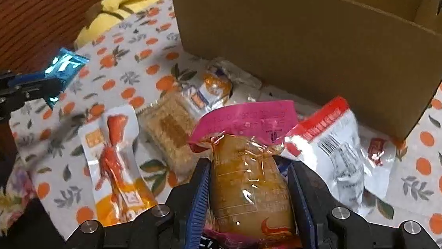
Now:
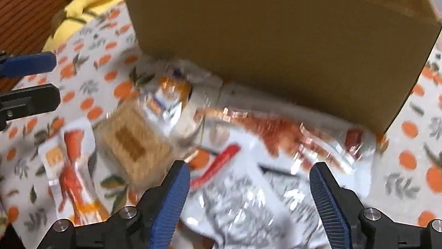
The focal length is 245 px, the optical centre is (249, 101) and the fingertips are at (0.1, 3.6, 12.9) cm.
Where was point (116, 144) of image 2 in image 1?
[160, 131]
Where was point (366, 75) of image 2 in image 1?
[391, 86]
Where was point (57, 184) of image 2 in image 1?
[96, 164]
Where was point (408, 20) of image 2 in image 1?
[430, 38]
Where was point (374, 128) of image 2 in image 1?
[395, 135]
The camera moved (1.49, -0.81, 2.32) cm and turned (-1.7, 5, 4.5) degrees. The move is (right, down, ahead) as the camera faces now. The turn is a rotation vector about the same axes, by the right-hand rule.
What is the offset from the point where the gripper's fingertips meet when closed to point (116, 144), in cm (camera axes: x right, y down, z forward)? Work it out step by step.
Same point in image 1: (160, 131)
Lens distortion: too large to triangulate
Depth ≈ 18.5 cm
Right of the camera ≈ -11.4 cm
Down from the camera ≈ 3.7 cm
From the fingertips = (right, down, depth) − fingertips = (-11.4, 3.7, 18.5) − (0.1, 3.6, 12.9) = (-11.5, 0.1, 5.6) cm
Between the fingers? no
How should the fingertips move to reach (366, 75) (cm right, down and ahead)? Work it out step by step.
Same point in image 1: (391, 86)
Lens distortion: too large to triangulate
Depth ≈ 17.1 cm
Right of the camera ≈ 8.9 cm
Down from the camera ≈ -2.0 cm
From the fingertips = (right, down, depth) − fingertips = (8.9, -2.0, 17.1) − (0.1, 3.6, 12.9) = (8.8, -5.6, 4.2) cm
Between the fingers? no
